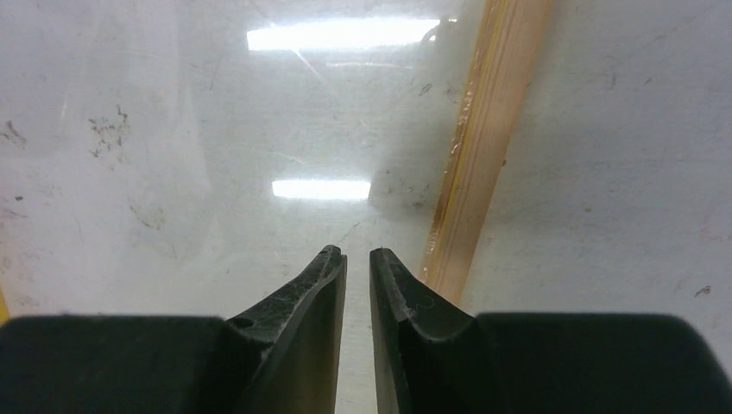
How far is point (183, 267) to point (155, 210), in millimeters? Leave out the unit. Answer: 38
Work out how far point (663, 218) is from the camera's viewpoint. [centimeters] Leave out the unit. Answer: 15.6
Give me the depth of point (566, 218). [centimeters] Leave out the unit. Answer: 16.5
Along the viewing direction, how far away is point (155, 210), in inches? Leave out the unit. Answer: 8.5
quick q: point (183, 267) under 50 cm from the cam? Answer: yes
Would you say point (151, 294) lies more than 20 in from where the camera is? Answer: no
